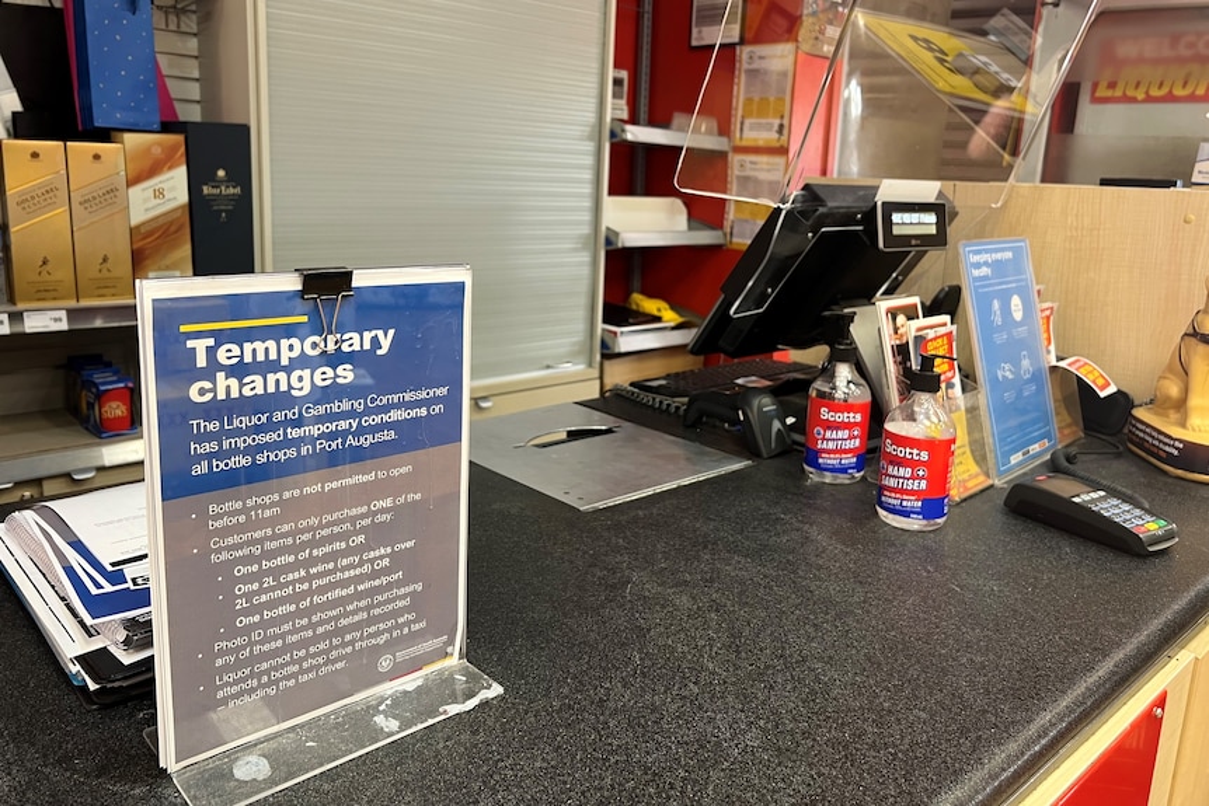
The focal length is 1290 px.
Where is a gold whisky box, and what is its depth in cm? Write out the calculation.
Position in the image: (100, 222)
Endpoints: (94, 143), (107, 299)
Apparent span = √((107 - 94)² + (299 - 143)²) = 157 px
Actual span ≈ 26.5 cm
Depth = focal length × actual span / apparent span = 1290 × 26.5 / 157 = 217.7 cm
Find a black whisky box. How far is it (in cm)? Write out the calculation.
Position in the image: (219, 195)
Endpoints: (212, 124), (227, 274)
Apparent span = √((227 - 212)² + (274 - 124)²) = 151 px
Actual span ≈ 27.2 cm
Depth = focal length × actual span / apparent span = 1290 × 27.2 / 151 = 232.4 cm
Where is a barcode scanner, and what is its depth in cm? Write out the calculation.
Position in the image: (745, 417)
Endpoints: (692, 395), (788, 435)
Apparent span = √((788 - 692)² + (435 - 395)²) = 104 px
Actual span ≈ 14.2 cm
Depth = focal length × actual span / apparent span = 1290 × 14.2 / 104 = 176.1 cm
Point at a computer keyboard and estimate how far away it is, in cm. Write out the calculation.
Position in the image: (731, 377)
Endpoints: (631, 386), (818, 370)
Apparent span = √((818 - 631)² + (386 - 370)²) = 188 px
Actual span ≈ 29.4 cm
Depth = focal length × actual span / apparent span = 1290 × 29.4 / 188 = 201.7 cm
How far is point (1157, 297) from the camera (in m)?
1.891
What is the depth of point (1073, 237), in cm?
195.6
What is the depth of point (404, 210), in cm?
272.5
